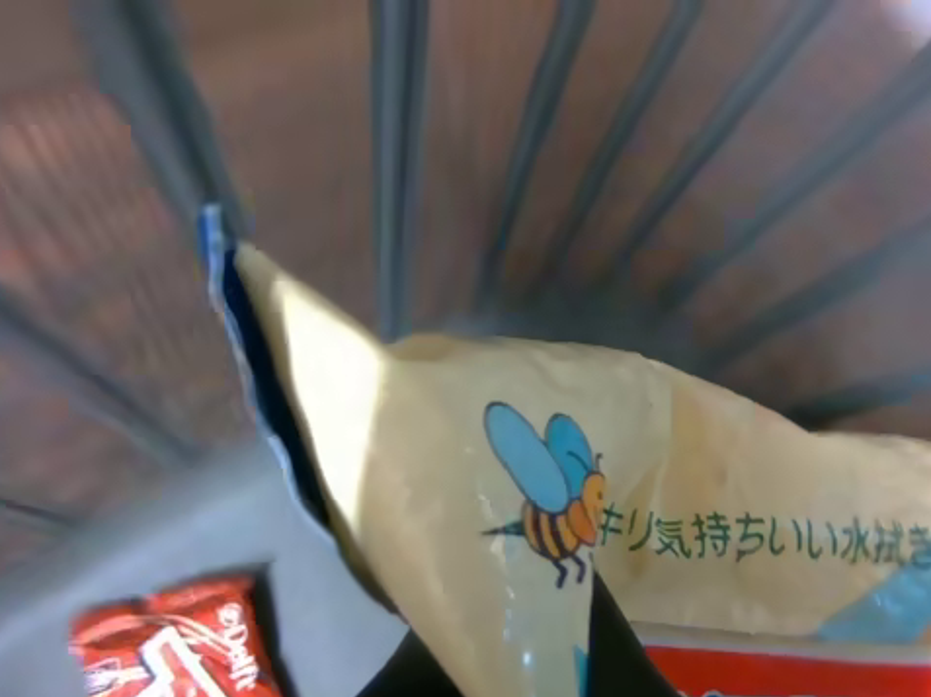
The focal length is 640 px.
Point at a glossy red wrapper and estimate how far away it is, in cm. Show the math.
Position in the image: (174, 645)
Edge pixels: (71, 638), (264, 638)
Size in the image = 264 - 71 = 193 px
Physical size ≈ 5.5 cm
Depth = focal length · physical size / size in the image = 640 · 5.5 / 193 = 18.2 cm
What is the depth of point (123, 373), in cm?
13.0
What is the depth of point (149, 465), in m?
0.179
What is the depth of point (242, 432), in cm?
19.8
